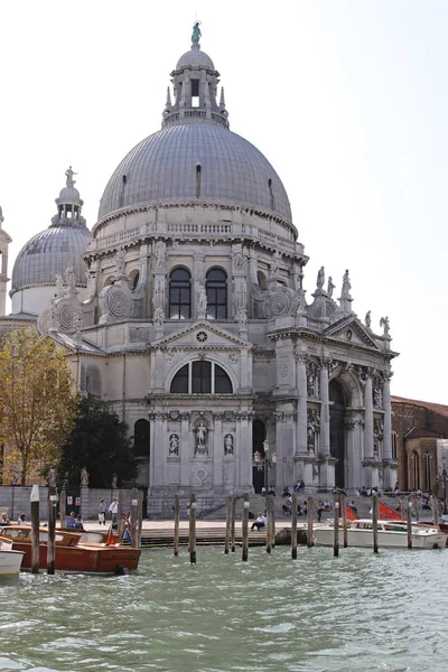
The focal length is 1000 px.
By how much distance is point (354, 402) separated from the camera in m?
52.5

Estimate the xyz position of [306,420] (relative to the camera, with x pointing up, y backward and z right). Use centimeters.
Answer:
(-400, -4712, 389)

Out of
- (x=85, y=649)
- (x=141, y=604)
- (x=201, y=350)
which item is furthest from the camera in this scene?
(x=201, y=350)

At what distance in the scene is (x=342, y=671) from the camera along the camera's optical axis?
1404cm

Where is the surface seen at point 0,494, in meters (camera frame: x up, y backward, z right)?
(-6.00, -37.72, -8.45)

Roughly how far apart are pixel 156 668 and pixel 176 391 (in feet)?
107

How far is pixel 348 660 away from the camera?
14727 millimetres

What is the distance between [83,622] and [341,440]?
3578 centimetres

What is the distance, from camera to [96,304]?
5488 centimetres

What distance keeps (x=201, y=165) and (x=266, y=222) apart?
4757mm

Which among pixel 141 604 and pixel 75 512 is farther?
pixel 75 512

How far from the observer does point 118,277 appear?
5266cm

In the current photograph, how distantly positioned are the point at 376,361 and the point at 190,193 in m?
13.6

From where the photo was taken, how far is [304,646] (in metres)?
15.6

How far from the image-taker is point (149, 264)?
5244 centimetres

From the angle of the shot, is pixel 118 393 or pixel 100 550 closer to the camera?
pixel 100 550

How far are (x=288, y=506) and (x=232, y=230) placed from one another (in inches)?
629

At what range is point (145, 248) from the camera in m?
52.5

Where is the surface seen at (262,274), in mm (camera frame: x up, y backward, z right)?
(3323, -54281, 2104)

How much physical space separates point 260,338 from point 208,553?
1996 centimetres

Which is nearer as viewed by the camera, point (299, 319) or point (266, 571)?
point (266, 571)

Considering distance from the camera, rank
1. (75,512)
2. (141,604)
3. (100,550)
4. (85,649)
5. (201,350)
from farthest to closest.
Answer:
(201,350) > (75,512) > (100,550) > (141,604) > (85,649)

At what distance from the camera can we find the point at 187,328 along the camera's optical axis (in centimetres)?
4644
